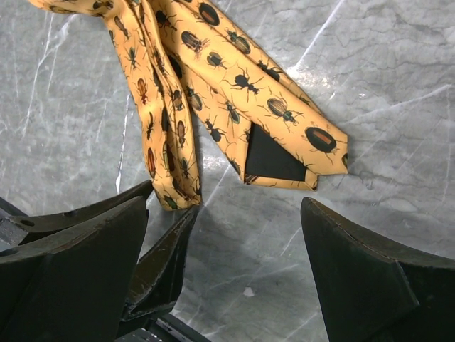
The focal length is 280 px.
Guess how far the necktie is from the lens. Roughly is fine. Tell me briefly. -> The distance between the lens and the necktie is 231 mm.
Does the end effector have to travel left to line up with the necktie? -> Yep.
